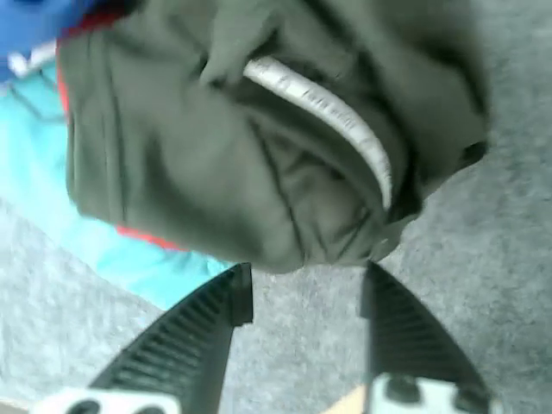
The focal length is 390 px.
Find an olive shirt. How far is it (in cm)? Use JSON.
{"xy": [225, 155], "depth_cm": 16.7}
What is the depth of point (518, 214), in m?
0.221
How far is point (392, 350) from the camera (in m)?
0.088
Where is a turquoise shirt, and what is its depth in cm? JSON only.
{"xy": [52, 191], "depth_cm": 21.1}
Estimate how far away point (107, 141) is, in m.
0.154
